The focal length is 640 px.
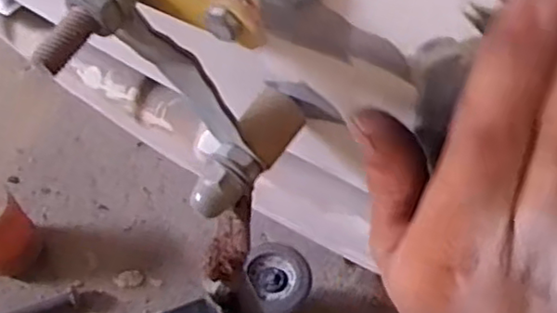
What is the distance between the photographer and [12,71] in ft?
3.329

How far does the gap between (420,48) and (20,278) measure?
30.94 inches

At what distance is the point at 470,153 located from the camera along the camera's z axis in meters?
0.179

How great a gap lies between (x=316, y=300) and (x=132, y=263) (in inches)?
9.92

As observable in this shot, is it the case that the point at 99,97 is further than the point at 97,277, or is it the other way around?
the point at 97,277

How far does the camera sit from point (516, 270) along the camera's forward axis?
0.627 feet

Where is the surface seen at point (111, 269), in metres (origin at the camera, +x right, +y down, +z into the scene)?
(-0.227, 0.154, 0.851)

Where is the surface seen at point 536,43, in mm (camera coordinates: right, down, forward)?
(58, -25, 153)

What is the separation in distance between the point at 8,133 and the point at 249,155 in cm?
86.1

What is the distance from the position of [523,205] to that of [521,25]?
2.11 inches

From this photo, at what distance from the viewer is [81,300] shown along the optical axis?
0.813 metres

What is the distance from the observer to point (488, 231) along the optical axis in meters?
0.188

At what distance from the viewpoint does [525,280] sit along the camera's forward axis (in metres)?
0.193

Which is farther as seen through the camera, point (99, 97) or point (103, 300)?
point (103, 300)

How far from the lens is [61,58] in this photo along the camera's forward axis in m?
0.186

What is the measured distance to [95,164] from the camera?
0.936m

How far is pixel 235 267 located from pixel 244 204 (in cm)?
3.0

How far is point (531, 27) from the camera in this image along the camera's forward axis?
151 mm

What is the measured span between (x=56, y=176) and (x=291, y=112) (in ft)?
2.527

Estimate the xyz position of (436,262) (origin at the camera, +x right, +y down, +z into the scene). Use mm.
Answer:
(49, 33, 203)
